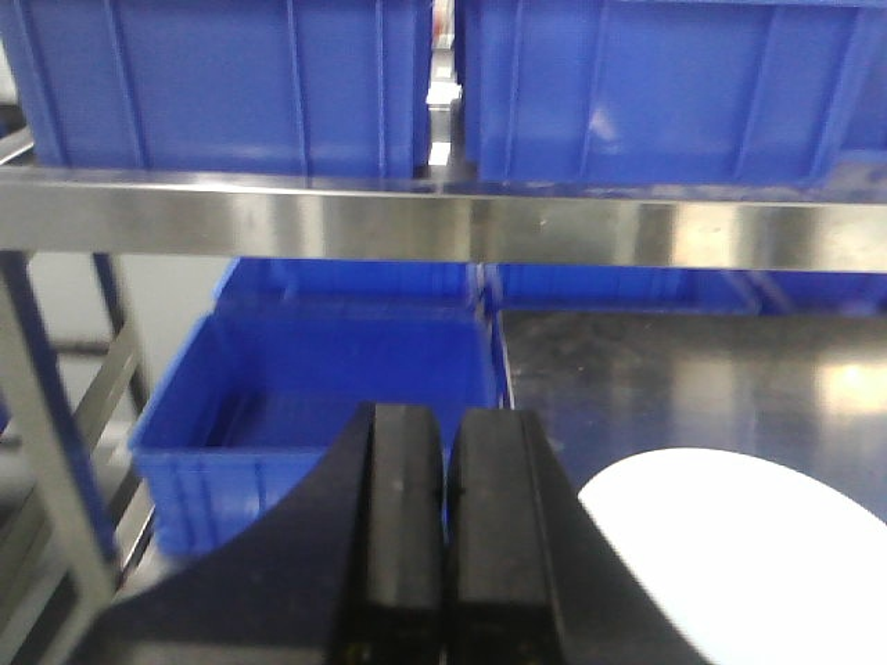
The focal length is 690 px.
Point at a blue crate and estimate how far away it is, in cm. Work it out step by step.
Location: (589, 90)
Edge pixels: (466, 92), (858, 92)
Size in pixels = 858 - 466 = 392 px
Real size ≈ 31.2 cm
Depth = focal length × real size / size in pixels = 690 × 31.2 / 392 = 54.9 cm
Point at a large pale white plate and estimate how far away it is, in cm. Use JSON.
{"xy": [758, 560], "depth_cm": 35.6}
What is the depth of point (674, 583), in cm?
34.3
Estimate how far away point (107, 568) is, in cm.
76.4
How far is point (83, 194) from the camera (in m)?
0.531
